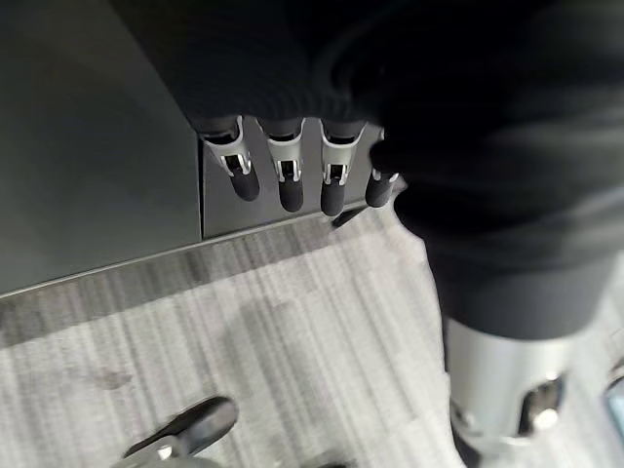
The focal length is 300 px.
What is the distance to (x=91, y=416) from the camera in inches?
22.33

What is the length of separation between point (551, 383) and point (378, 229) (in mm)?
784

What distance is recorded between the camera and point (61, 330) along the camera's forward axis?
58.7cm

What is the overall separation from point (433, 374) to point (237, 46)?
85.6cm

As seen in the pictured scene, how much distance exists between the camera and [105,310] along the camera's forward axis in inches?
24.23

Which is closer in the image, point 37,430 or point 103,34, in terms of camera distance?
point 103,34

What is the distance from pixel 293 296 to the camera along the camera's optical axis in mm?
733

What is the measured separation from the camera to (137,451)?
55.3cm

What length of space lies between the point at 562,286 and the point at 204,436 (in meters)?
0.679

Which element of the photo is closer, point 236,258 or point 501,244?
point 501,244

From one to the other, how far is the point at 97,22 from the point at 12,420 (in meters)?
0.730

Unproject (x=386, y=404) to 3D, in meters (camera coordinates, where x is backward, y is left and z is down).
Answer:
(-0.730, -0.160, 0.360)

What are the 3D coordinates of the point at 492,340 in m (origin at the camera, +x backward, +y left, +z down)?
(-0.074, -0.042, 0.021)

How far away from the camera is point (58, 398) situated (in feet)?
1.835

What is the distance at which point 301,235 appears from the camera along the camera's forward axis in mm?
781

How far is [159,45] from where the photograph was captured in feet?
0.221

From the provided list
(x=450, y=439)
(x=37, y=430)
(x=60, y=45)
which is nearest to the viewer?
(x=60, y=45)

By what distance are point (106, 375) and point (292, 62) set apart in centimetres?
71.5

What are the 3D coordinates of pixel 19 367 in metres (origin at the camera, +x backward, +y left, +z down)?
(-0.555, 0.543, 0.209)

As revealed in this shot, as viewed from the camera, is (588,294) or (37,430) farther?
(37,430)

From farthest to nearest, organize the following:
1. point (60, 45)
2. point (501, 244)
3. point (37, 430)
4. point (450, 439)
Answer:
point (450, 439), point (37, 430), point (60, 45), point (501, 244)

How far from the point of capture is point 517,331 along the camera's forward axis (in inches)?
2.76
